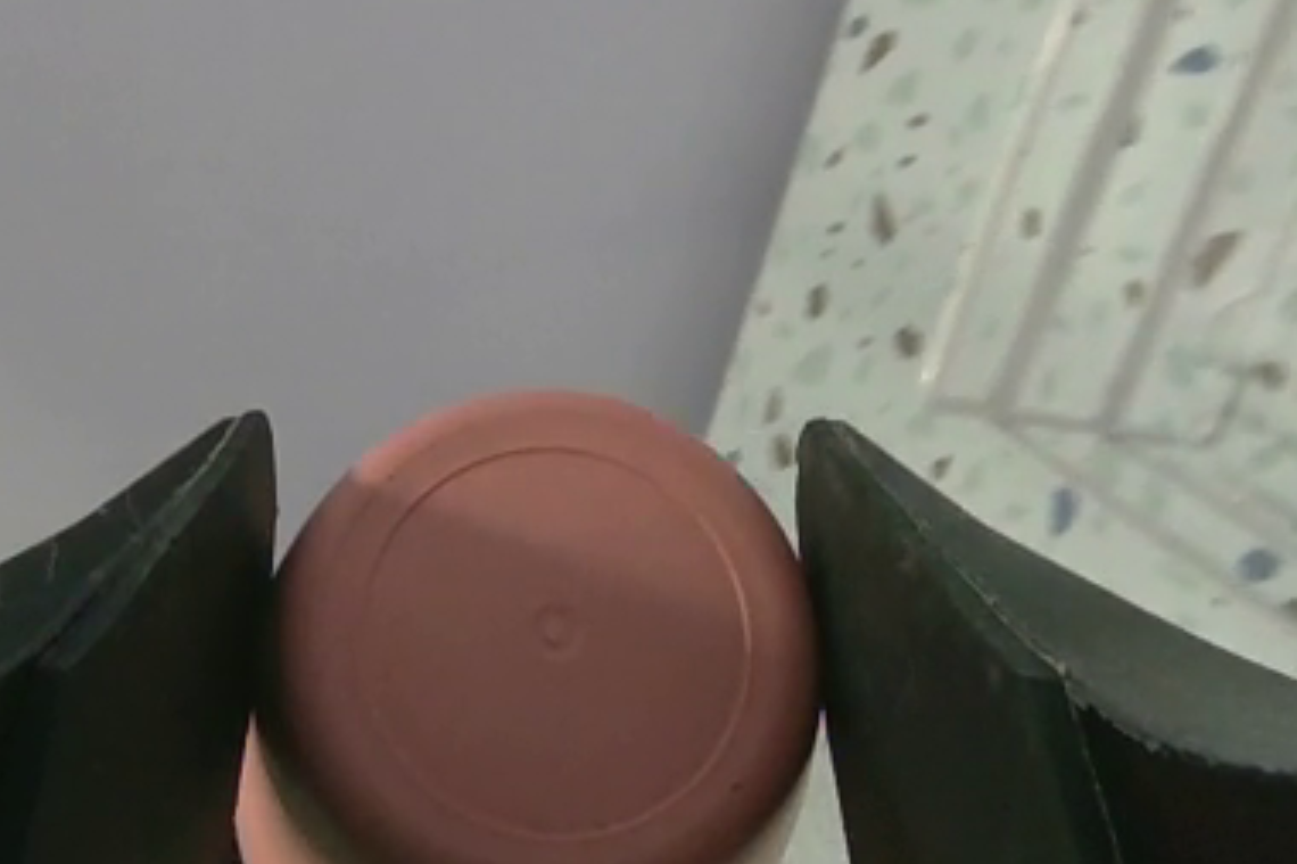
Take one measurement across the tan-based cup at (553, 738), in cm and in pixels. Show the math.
Real span ≈ 5.0 cm
Opposite edges: (265, 686), (796, 783)
Span in pixels = √((796 − 265)² + (783 − 686)²) = 540 px
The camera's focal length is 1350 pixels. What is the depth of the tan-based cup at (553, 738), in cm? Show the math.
Depth = focal length × real span ÷ span in pixels = 1350 × 5.0 ÷ 540 = 12.5 cm
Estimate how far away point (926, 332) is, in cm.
63.2
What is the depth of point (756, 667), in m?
0.125
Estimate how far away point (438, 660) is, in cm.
12.3
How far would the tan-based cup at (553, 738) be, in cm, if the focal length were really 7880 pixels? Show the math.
Depth = focal length × real span ÷ span in pixels = 7880 × 5.0 ÷ 540 = 73.0 cm
